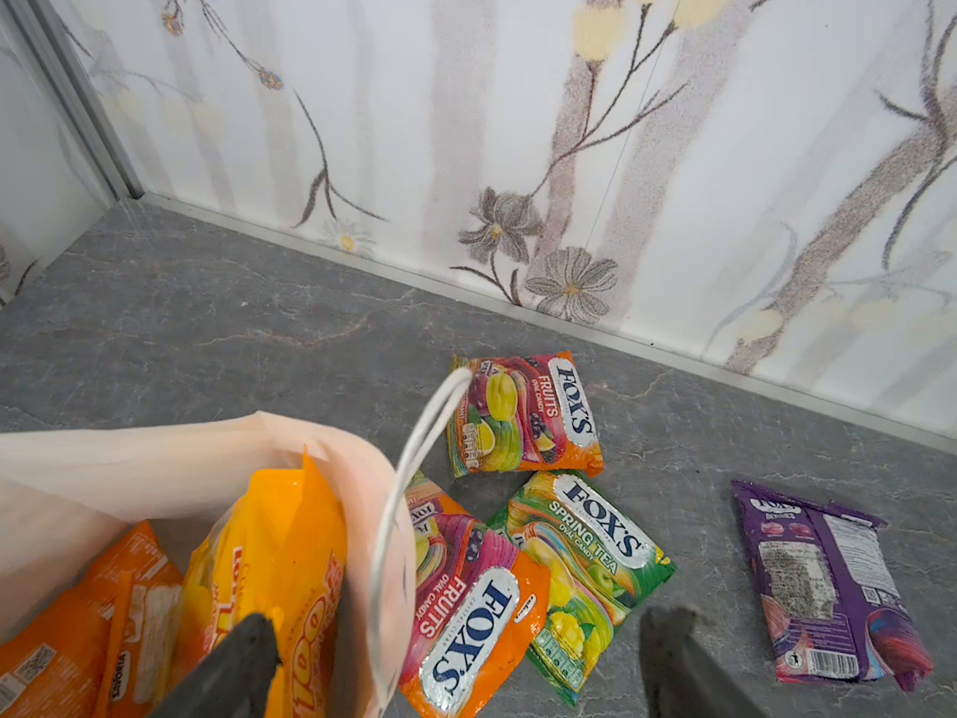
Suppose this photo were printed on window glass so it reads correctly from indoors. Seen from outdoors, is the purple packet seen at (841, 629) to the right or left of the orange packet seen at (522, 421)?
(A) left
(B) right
A
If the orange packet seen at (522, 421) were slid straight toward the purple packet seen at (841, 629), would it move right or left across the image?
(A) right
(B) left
A
